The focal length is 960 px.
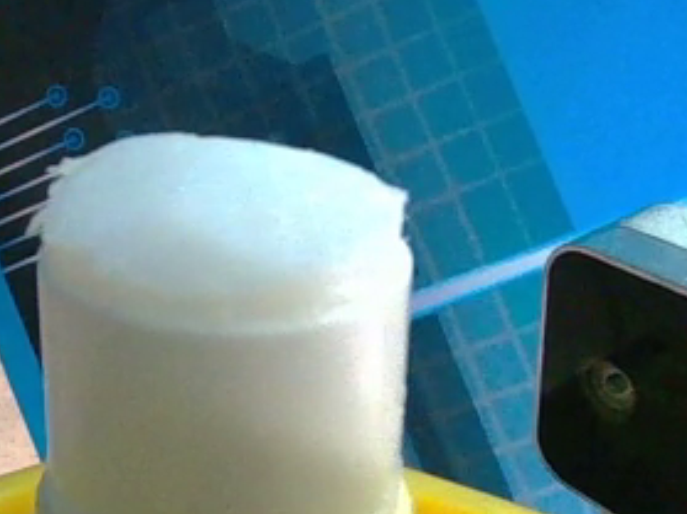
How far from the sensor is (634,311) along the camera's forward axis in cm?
13.5

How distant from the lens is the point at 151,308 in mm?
49

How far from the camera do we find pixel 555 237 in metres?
0.699

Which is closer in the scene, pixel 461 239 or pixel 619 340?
pixel 619 340

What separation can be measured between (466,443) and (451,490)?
65.3 centimetres

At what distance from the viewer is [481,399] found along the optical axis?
0.721 m

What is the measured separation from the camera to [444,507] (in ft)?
0.281

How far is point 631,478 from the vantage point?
0.145 metres

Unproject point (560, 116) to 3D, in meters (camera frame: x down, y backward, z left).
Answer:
(-0.099, -0.687, -0.148)

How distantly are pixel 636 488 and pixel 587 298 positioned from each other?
2.8 centimetres

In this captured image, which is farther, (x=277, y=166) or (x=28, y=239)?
(x=28, y=239)

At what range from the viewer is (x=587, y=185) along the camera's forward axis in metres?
0.691

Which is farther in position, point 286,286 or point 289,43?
point 289,43

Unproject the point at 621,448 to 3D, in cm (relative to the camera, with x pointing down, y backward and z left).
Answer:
(2.7, -14.5, -3.8)

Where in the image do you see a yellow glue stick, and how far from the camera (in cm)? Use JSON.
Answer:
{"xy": [220, 316], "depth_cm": 4.9}

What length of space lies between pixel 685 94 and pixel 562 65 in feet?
0.269

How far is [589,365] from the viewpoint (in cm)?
14.4

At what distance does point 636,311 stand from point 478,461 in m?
0.610
